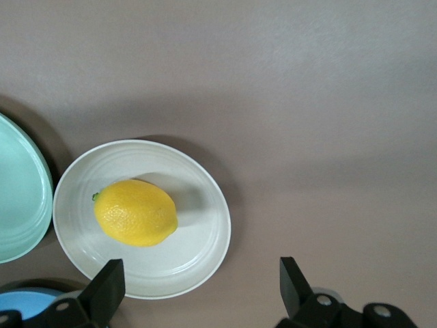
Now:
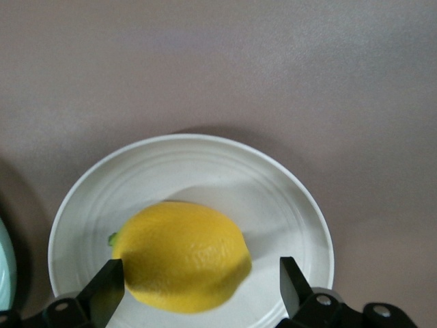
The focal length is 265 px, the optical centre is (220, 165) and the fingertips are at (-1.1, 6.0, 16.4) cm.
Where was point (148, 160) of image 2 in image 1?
[127, 150]
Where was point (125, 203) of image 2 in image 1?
[108, 174]
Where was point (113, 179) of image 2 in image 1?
[102, 158]
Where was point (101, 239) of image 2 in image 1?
[88, 194]
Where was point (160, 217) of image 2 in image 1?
[126, 189]
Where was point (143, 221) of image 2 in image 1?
[116, 189]
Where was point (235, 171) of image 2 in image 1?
[182, 168]
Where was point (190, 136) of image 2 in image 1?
[153, 143]
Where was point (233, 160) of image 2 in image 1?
[181, 162]
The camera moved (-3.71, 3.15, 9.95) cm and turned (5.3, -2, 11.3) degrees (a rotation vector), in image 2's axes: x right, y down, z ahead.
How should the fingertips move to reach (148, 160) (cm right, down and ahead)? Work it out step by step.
Match in image 1: (127, 150)
Lens distortion: small
Without the rotation = (127, 150) rotated by (-5.3, 2, -11.3) degrees = (138, 192)
Parallax in y = 192 − 160 = 32 px
Pixels from centre = 192 − 165 = 27 px
Depth = (focal length × move down − pixels from centre × move ahead) / parallax = (265 × 3.15 − 27 × 9.95) / 32 = (834.75 − 268.65) / 32 = 566.1 / 32 = 17.7 cm
Right of the camera = (x − centre x) × depth / focal length = (148 − 220) × 17.7 / 265 = -4.8 cm
Down from the camera = (y − centre y) × depth / focal length = (160 − 165) × 17.7 / 265 = -0.3 cm
Offset = (right, down, depth) − fingertips = (-4.8, -0.3, 17.7) − (-1.1, 6.0, 16.4) = (-3.7, -6.3, 1.3) cm
Between the fingers? no
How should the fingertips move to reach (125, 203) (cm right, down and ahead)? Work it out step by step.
Match in image 1: (108, 174)
Lens distortion: small
Without the rotation = (108, 174) rotated by (-5.3, 2, -11.3) degrees = (124, 219)
Parallax in y = 219 − 203 = 16 px
Pixels from centre = 219 − 165 = 54 px
Depth = (focal length × move down − pixels from centre × move ahead) / parallax = (265 × 3.15 − 54 × 9.95) / 16 = (834.75 − 537.3) / 16 = 297.45 / 16 = 18.6 cm
Right of the camera = (x − centre x) × depth / focal length = (125 − 220) × 18.6 / 265 = -6.7 cm
Down from the camera = (y − centre y) × depth / focal length = (203 − 165) × 18.6 / 265 = 2.7 cm
Offset = (right, down, depth) − fingertips = (-6.7, 2.7, 18.6) − (-1.1, 6.0, 16.4) = (-5.6, -3.3, 2.2) cm
Between the fingers? no
